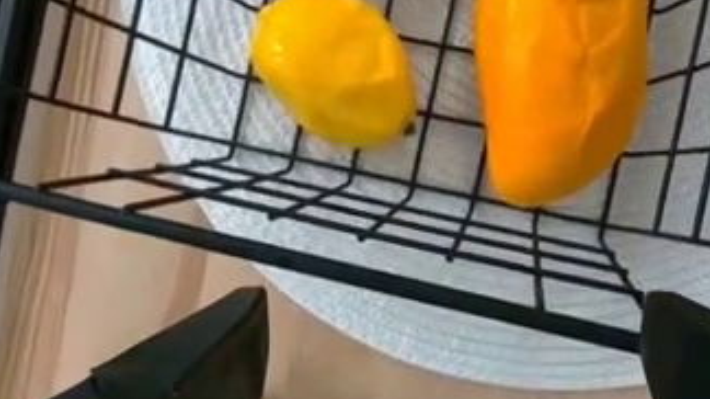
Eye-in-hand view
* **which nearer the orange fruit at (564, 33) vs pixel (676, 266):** orange fruit at (564, 33)
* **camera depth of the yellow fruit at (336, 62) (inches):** 10
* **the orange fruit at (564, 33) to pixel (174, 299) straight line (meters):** 0.19
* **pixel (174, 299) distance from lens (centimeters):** 31
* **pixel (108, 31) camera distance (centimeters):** 31
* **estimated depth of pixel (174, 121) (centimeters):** 31
